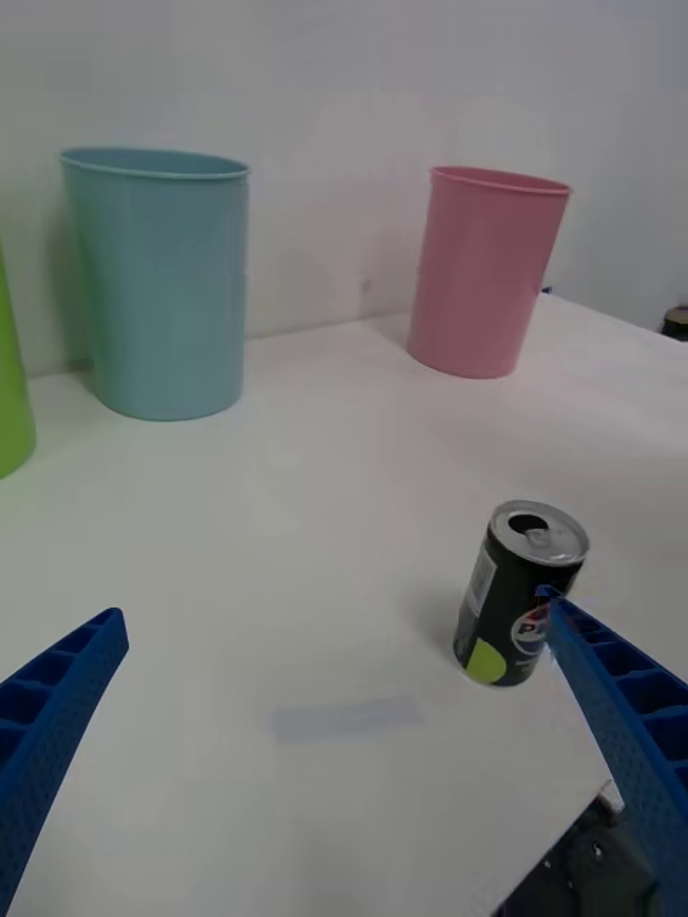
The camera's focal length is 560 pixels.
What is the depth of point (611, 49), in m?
0.888
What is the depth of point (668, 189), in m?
1.202
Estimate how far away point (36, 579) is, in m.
0.375
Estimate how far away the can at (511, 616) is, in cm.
33.2
